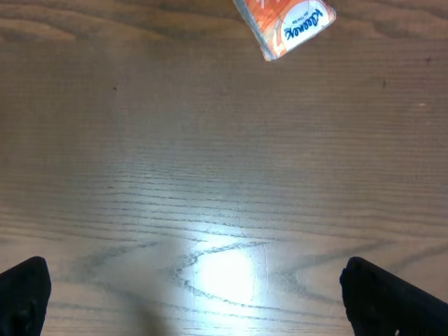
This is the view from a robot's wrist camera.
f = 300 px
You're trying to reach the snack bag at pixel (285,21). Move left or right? right
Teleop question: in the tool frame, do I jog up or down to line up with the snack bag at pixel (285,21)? up
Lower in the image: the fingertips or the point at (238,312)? the point at (238,312)
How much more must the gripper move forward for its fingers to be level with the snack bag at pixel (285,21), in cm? 16.5
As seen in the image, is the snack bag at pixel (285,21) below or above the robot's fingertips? above
